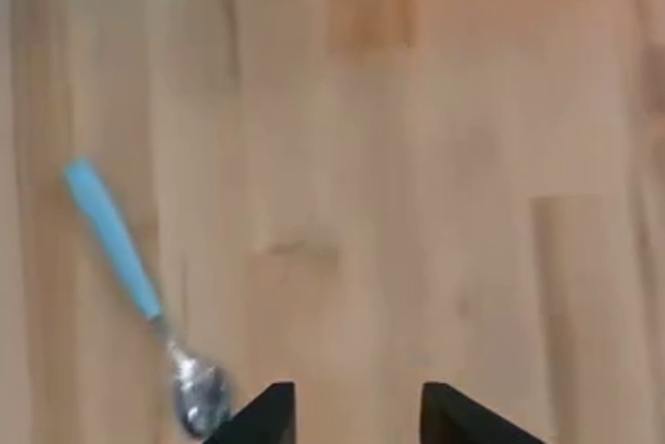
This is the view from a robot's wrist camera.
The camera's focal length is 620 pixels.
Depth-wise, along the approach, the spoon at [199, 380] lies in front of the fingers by 16.9 cm.
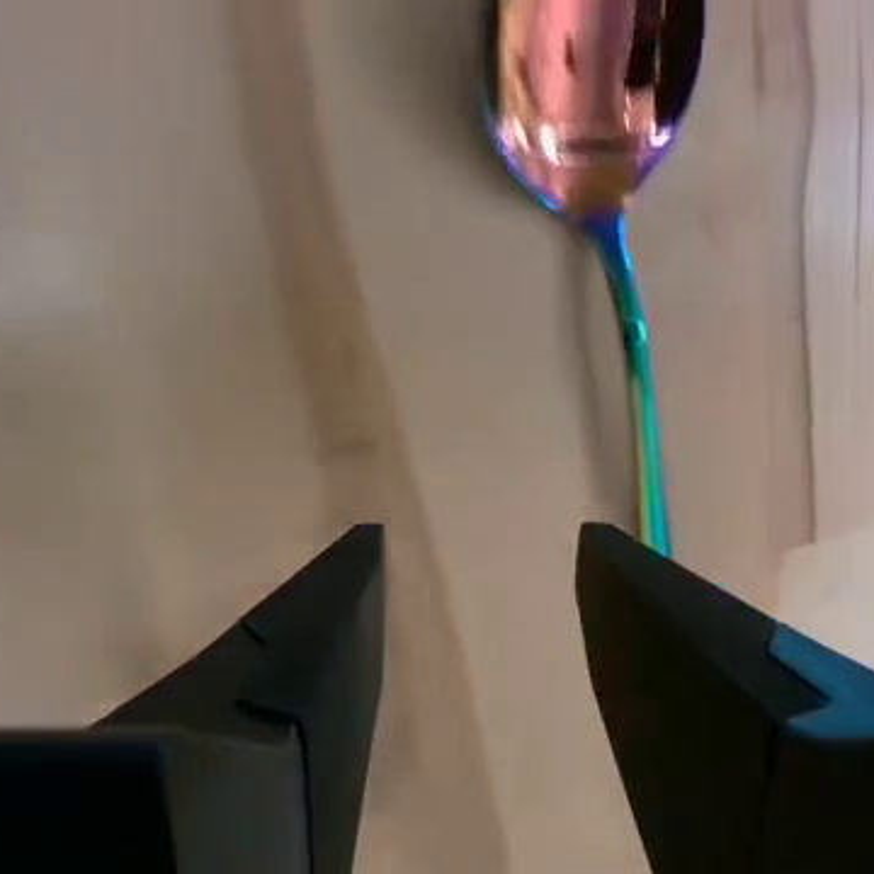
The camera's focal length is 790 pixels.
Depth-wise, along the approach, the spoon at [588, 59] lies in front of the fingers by 5.8 cm.
